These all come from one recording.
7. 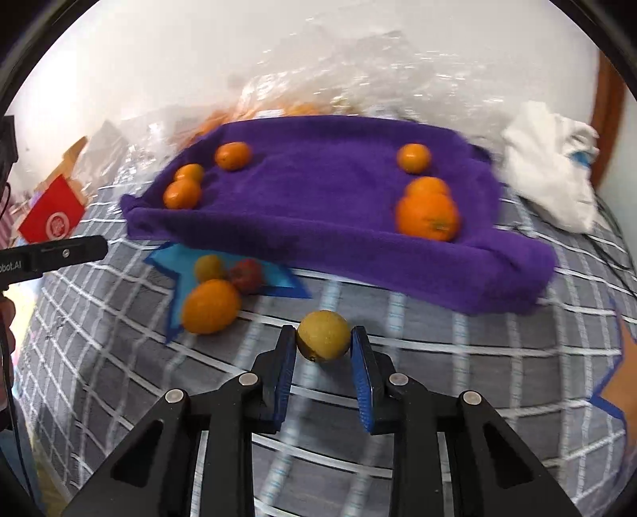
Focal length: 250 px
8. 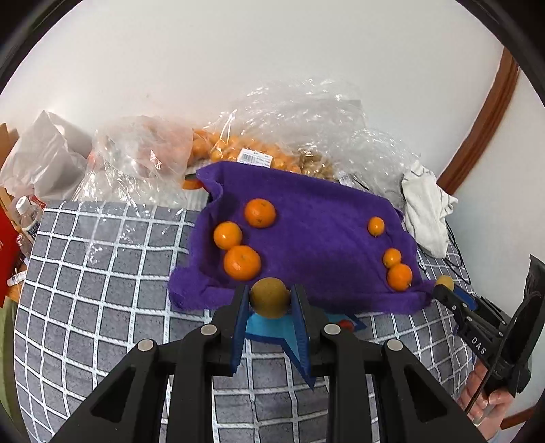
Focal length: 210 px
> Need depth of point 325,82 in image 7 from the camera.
Around 307 mm.
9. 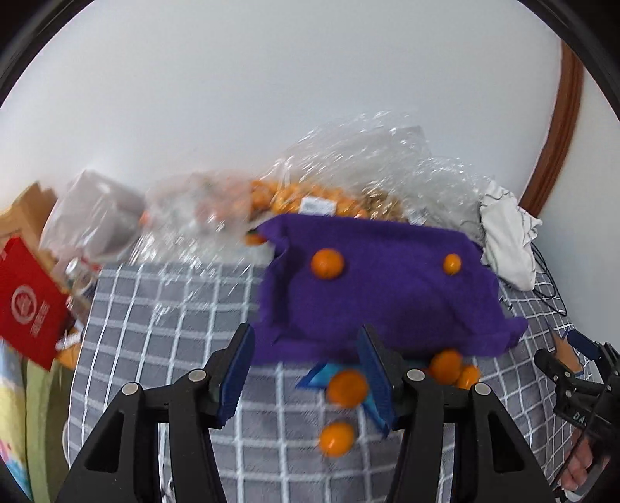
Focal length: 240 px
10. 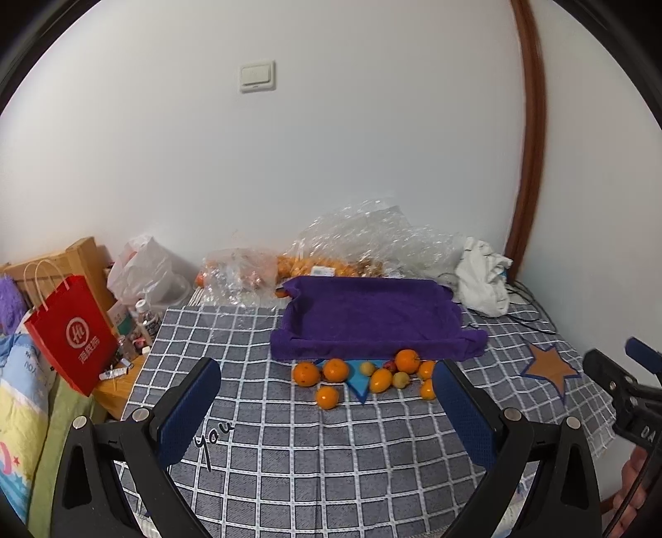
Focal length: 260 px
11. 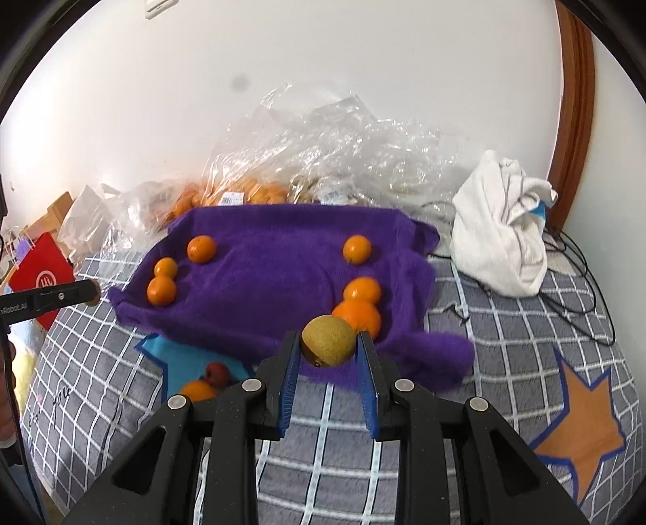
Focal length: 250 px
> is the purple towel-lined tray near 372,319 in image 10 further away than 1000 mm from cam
No.
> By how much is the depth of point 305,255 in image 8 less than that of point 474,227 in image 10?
401 mm.
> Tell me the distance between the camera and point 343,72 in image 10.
Around 448 mm.
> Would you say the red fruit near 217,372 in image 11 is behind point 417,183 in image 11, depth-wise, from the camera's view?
No.
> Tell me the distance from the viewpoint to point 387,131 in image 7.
Around 252 mm.
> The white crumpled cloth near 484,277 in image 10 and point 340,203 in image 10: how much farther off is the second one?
Around 125 mm.
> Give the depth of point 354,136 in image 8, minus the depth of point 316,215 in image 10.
-277 mm.
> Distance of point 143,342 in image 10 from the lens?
Around 585 mm.
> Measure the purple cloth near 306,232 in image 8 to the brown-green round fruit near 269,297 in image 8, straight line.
Around 196 mm.
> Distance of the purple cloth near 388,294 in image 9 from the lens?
Around 303 mm.
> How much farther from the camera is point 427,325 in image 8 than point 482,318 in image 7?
119 mm.
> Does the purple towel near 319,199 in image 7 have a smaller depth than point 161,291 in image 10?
Yes.
